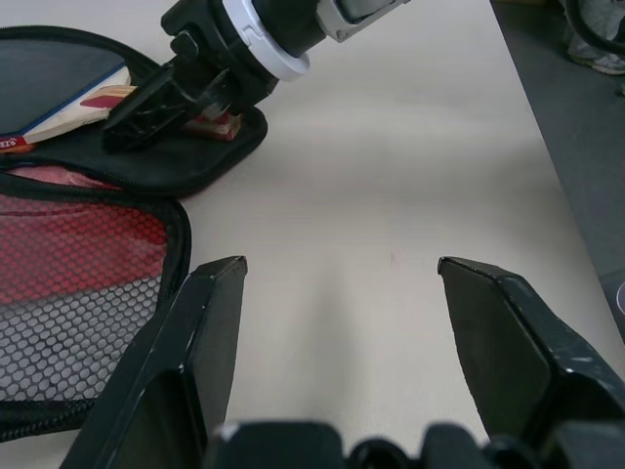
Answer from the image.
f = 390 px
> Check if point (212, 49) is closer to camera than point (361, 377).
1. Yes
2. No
2
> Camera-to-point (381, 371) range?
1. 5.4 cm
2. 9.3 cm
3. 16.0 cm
3
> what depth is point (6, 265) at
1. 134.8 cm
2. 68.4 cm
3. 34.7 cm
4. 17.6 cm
4
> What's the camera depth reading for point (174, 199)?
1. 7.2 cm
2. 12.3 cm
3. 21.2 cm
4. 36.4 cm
3
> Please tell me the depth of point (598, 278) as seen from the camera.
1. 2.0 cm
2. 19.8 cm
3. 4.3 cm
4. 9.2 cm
2
